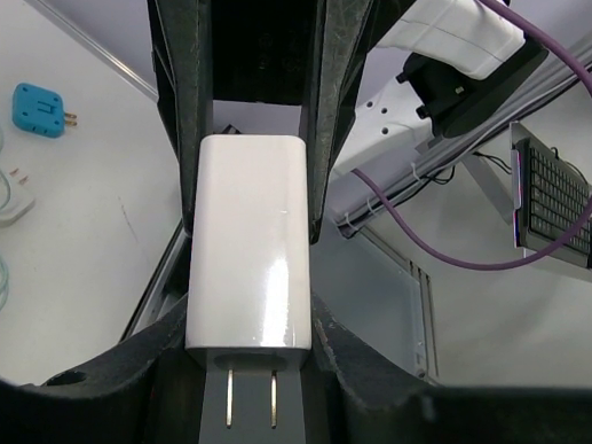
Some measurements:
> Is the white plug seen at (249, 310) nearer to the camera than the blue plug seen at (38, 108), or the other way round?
white plug
